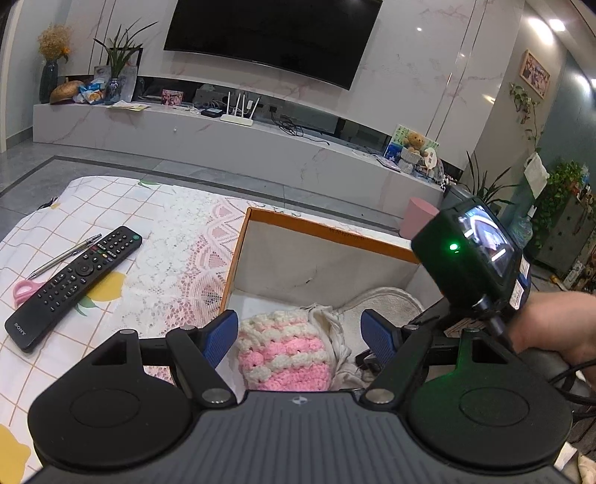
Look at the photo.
Question: What distance is the point at (x=284, y=111) from the camera at?
a) 6.4 m
b) 1.6 m
c) 3.2 m
d) 0.8 m
Answer: b

Question: How far does the point at (x=286, y=119) lie from the point of view of this shot?
a) 1.1 m
b) 1.7 m
Answer: b

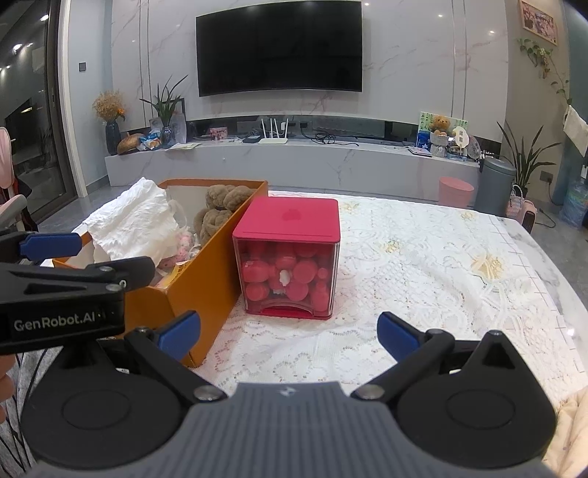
Question: What distance is the point at (x=474, y=306) from the camera at (meters)? Roughly is fine.
Answer: 0.3 m.

Question: How far does the point at (x=328, y=146) lie from the point of view of this shot?
a) 2.9 m
b) 5.2 m
c) 9.1 m
d) 1.7 m
Answer: d

